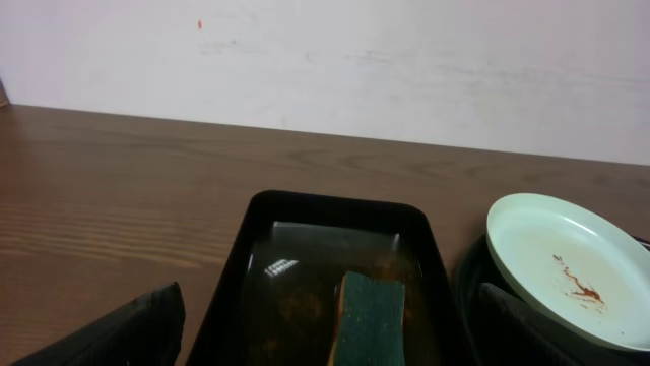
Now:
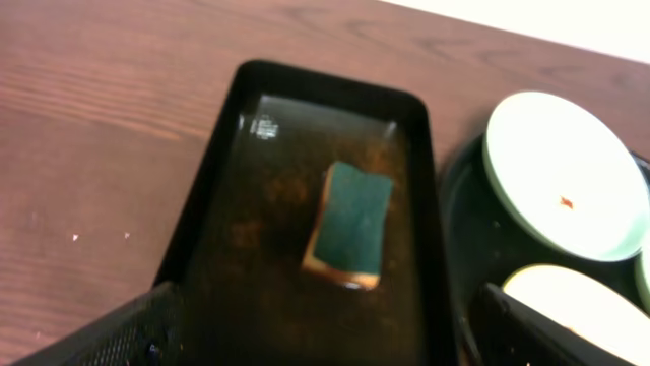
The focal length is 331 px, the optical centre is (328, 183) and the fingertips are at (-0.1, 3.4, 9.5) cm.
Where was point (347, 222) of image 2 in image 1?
[365, 331]
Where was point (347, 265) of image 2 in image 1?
out of view
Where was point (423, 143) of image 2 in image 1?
[429, 250]
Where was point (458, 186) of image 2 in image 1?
[473, 287]
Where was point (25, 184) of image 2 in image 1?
[50, 321]
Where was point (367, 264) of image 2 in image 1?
out of view
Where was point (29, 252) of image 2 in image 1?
out of view
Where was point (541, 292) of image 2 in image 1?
out of view
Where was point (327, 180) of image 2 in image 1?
[341, 291]
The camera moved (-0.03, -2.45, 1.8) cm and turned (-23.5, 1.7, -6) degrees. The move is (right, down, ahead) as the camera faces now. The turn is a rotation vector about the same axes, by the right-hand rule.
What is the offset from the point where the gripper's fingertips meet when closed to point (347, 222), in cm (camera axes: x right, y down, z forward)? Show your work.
Match in image 1: (365, 331)
Lens distortion: small
With the camera's turn undone = (365, 331) rotated by (23.5, -1.7, 6) degrees = (345, 189)
Disparity in y = 189 - 222 = -33 px
Pixels from centre = 189 - 183 = 6 px
Depth = (focal length · move down - pixels from centre · move ahead) / disparity = (331 · (-2.45) - 6 · 1.8) / (-33) = (-810.95 - 10.8) / (-33) = -821.75 / (-33) = 24.9 cm
Right of the camera = (x - centre x) · depth / focal length = (347 - 328) · 24.9 / 331 = 1.4 cm
Down from the camera = (y - centre y) · depth / focal length = (222 - 183) · 24.9 / 331 = 2.9 cm
Offset = (right, down, depth) - fingertips = (1.4, 2.9, 24.9) - (-0.1, 3.4, 9.5) = (1.5, -0.5, 15.4) cm
If I closed now, would that point be between the fingertips? no
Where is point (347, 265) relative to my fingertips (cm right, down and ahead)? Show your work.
Match in image 1: out of view, so can't triangulate
Depth by eye ≈ 22.6 cm
Right of the camera = (x - centre x) · depth / focal length = (347 - 328) · 22.6 / 331 = 1.3 cm
Down from the camera = (y - centre y) · depth / focal length = (265 - 183) · 22.6 / 331 = 5.6 cm
Offset = (right, down, depth) - fingertips = (1.3, 5.6, 22.6) - (-0.1, 3.4, 9.5) = (1.4, 2.2, 13.1) cm
If I closed now, would that point be between the fingertips? no
